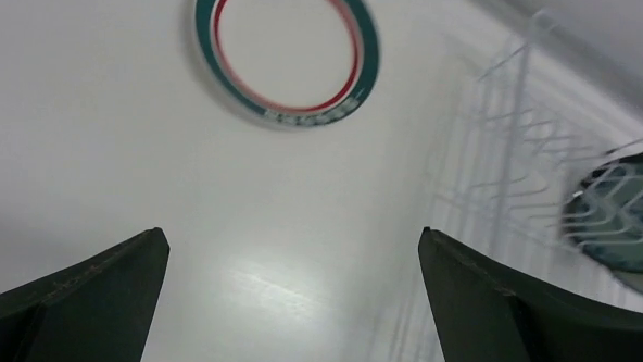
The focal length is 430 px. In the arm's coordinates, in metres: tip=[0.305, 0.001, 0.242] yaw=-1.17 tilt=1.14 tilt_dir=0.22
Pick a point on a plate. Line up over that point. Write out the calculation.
Plate: pixel (288, 38)
Going straight down, the gripper lands at: (200, 269)
Gap right in the picture ~ 0.078 m
Gap up in the picture ~ 0.236 m
Picture right, in the arm's axes = (cos(yaw), sin(yaw)) = (cos(-1.17), sin(-1.17)) = (0.390, -0.921)
Picture up, in the arm's axes = (-sin(yaw), cos(yaw)) = (0.921, 0.390)
Move = gap right * picture right + gap up * picture up = 0.078 * (0.390, -0.921) + 0.236 * (0.921, 0.390) = (0.248, 0.020) m
Goal = tip + move = (0.305, 0.001) + (0.248, 0.020) = (0.553, 0.021) m
Distance to move = sqrt(0.248**2 + 0.020**2) = 0.249 m
Lined up already (within 0.02 m)? 0.249 >= 0.02, so no
